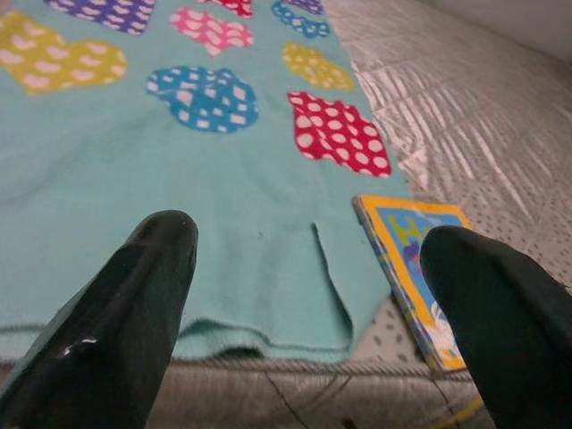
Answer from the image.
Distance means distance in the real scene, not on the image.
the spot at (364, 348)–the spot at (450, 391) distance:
8 centimeters
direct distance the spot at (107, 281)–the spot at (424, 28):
125 centimeters
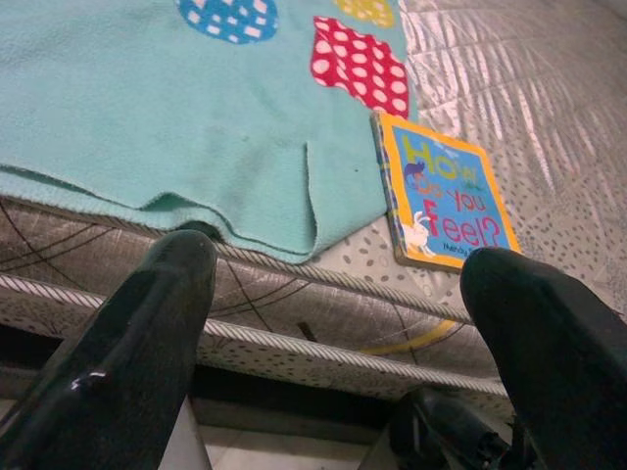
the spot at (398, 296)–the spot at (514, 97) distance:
51 centimeters
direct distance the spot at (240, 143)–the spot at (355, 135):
14 centimeters
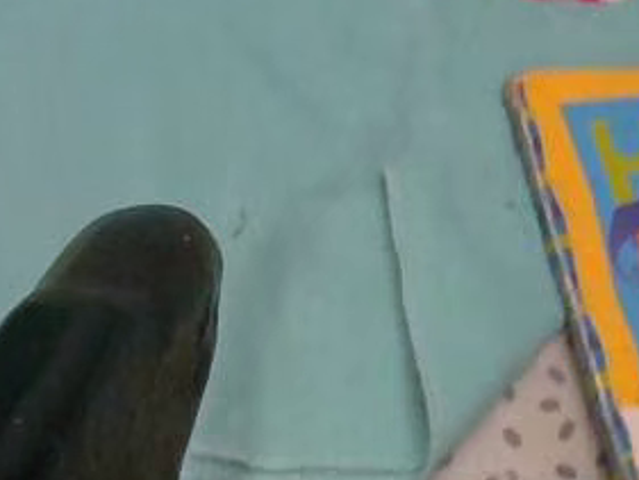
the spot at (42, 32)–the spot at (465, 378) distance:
22 centimeters
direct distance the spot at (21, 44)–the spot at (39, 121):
4 centimeters
